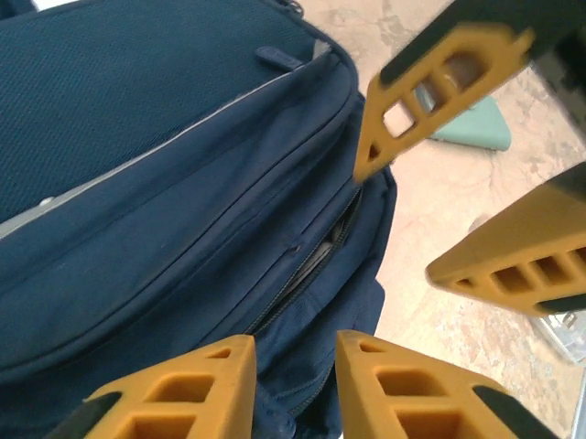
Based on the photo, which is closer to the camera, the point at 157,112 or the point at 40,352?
the point at 40,352

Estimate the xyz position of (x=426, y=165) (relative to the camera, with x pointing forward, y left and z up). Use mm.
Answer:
(341, -131, 49)

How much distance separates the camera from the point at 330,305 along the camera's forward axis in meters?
0.173

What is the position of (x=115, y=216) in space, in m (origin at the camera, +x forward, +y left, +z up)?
(0.148, 0.072, 0.000)

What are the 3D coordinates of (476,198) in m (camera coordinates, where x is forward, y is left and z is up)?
(0.348, -0.184, 0.019)

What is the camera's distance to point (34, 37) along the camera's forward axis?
175 mm

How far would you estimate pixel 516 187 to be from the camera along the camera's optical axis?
37.9 cm

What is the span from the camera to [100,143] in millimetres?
168

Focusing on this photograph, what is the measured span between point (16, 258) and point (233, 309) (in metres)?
0.083

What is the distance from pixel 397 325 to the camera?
0.834 feet

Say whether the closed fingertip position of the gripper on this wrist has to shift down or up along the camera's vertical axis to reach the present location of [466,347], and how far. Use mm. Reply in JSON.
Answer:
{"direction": "down", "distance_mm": 64}

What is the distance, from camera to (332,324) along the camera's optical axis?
165mm

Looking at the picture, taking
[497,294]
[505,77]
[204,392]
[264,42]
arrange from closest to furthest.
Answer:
1. [204,392]
2. [505,77]
3. [497,294]
4. [264,42]

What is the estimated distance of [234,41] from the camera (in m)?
0.222

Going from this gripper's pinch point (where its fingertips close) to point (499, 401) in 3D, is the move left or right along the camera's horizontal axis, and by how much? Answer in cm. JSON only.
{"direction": "right", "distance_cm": 3.4}

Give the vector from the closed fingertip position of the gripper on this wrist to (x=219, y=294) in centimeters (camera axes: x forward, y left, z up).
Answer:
(5.9, 3.1, 0.1)

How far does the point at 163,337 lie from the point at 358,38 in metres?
0.373

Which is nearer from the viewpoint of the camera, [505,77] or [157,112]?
[505,77]

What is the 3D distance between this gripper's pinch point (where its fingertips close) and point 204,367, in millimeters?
28

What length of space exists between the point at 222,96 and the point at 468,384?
186 millimetres

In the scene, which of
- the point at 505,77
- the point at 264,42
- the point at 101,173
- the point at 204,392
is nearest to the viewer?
the point at 204,392

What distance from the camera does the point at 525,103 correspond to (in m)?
0.468

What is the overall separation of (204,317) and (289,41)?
0.185 meters

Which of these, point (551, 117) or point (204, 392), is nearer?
point (204, 392)

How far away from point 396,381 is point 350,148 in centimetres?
15.1

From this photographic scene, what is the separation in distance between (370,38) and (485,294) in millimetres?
359

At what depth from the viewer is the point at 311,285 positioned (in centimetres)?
17.0
